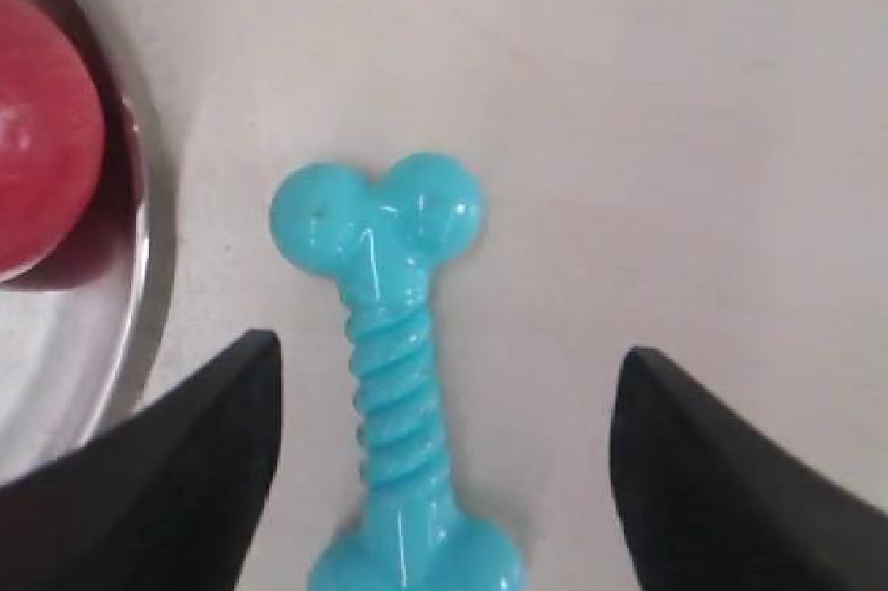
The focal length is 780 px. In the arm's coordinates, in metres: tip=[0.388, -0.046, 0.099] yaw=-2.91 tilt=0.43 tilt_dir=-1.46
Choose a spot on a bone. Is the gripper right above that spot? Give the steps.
Bone: pixel (391, 376)
Spot straight below the gripper: (412, 347)
Error right in the image: about -0.005 m
Error up in the image: about -0.008 m
Image right, in the arm's axes = (cos(yaw), sin(yaw)) = (cos(-2.91), sin(-2.91)) = (-0.973, -0.230)
Image up, in the arm's axes = (-sin(yaw), cos(yaw)) = (0.230, -0.973)
Move = error right * image right + error up * image up = -0.005 * (-0.973, -0.230) + (-0.008) * (0.230, -0.973) = (0.003, 0.009) m
Target = tip + move = (0.388, -0.046) + (0.003, 0.009) = (0.391, -0.037) m
Distance to move = sqrt(0.003^2 + 0.009^2) = 0.009 m
Lined up (within 0.02 m)? 0.009 < 0.02, so yes
